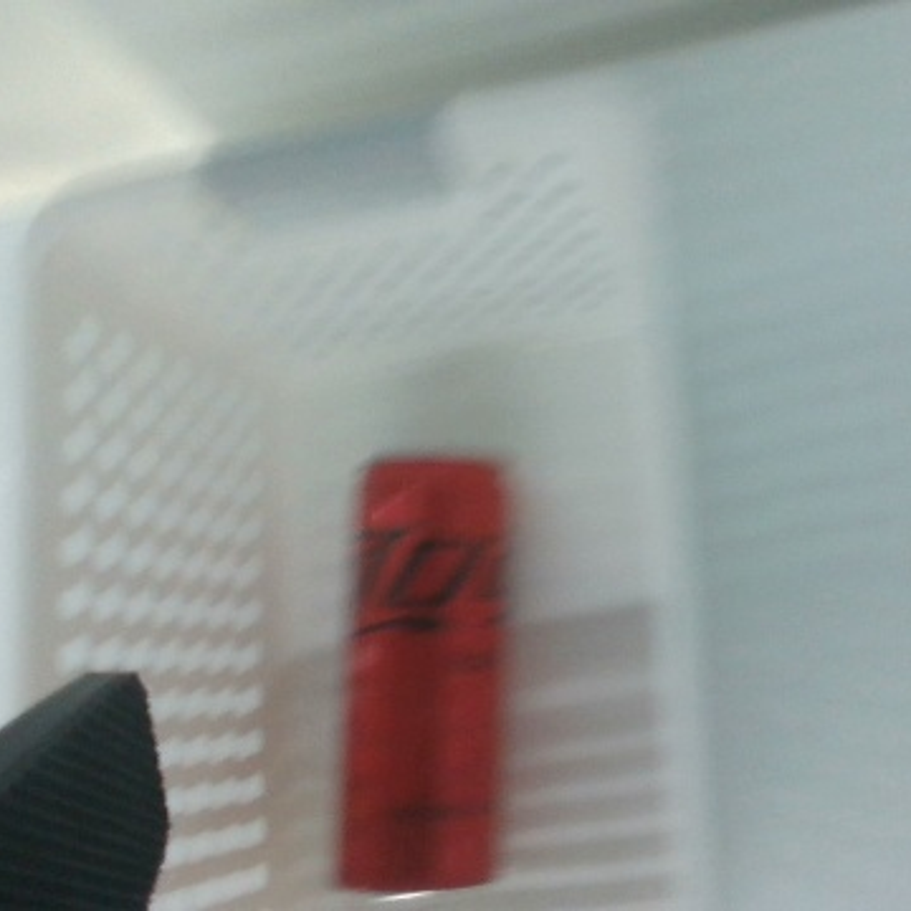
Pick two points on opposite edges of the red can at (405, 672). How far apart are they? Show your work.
True size ≈ 5.4 cm
Edge pixels: (348, 670), (505, 677)
Size in pixels = √((505 - 348)² + (677 - 670)²) = 157 px
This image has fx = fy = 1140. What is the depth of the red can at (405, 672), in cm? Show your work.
Depth = focal length · true size / size in pixels = 1140 · 5.4 / 157 = 39.2 cm
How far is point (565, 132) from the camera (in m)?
0.311
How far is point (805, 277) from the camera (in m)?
0.442
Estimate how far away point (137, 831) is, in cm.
11.5
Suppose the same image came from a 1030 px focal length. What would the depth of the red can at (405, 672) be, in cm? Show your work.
Depth = focal length · true size / size in pixels = 1030 · 5.4 / 157 = 35.4 cm
